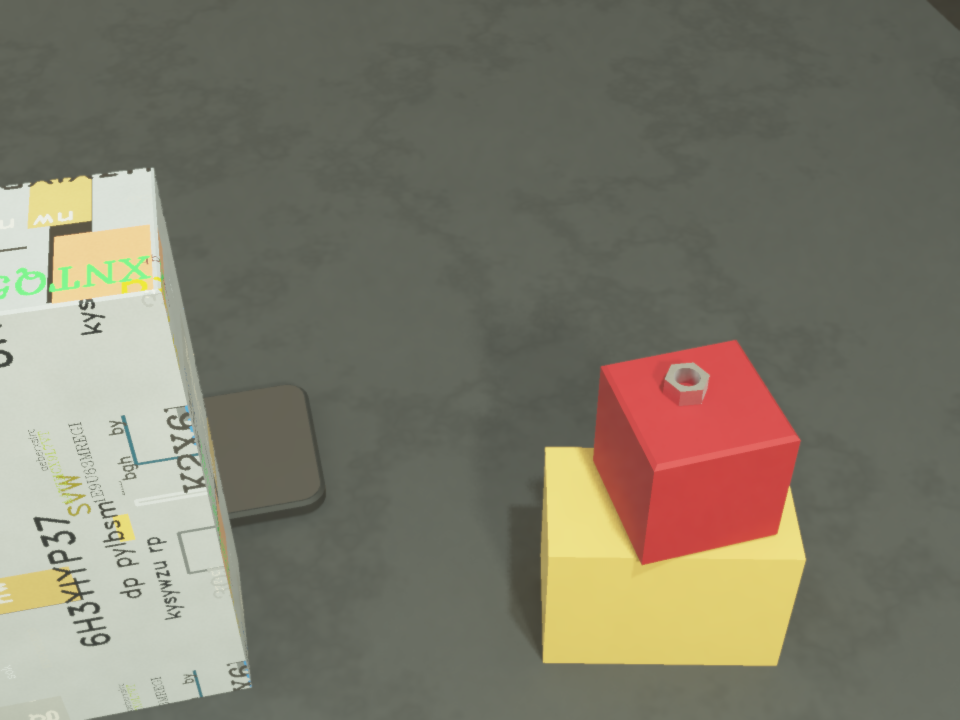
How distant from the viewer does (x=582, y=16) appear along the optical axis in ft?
2.733

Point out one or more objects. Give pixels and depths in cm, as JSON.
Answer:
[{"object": "block", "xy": [659, 597], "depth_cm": 43.8}]

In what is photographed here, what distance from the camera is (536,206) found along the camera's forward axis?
2.220 ft

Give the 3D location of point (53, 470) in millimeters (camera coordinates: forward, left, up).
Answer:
(365, 124, -32)

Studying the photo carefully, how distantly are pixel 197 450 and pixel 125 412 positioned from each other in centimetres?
2.6

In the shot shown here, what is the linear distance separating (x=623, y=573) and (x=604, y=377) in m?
0.068

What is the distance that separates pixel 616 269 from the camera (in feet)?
2.089

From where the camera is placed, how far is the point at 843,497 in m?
0.525

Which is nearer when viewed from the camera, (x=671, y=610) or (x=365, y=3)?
(x=671, y=610)

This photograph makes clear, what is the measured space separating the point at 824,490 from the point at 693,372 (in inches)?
5.84

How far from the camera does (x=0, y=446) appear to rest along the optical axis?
35.5 cm

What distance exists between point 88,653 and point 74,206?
0.158 metres

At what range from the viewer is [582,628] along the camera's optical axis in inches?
17.76

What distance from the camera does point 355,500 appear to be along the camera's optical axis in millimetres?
525

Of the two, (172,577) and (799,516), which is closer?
(172,577)

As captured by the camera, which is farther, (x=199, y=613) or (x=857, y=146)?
(x=857, y=146)

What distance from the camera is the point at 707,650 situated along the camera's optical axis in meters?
0.459

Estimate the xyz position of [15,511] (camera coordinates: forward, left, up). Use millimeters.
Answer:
(373, 138, -45)
